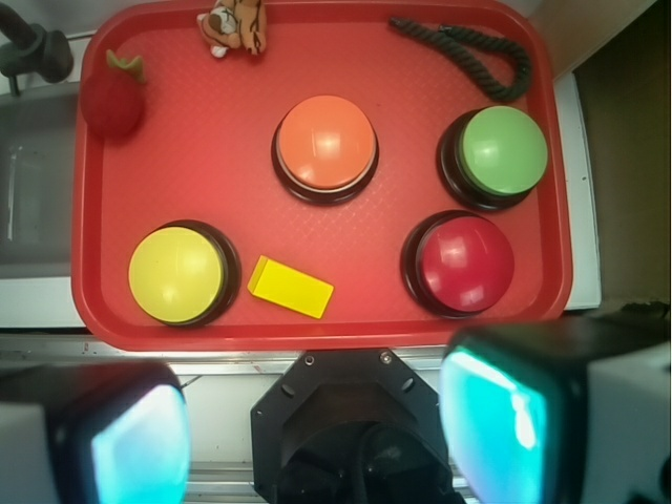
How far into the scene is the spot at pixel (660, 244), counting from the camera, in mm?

237mm

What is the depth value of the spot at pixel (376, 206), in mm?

289mm

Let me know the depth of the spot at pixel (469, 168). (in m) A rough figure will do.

0.26m

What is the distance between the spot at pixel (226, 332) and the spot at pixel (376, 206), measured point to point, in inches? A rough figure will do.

6in

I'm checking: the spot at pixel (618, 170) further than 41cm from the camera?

no

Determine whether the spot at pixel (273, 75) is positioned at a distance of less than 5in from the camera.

no

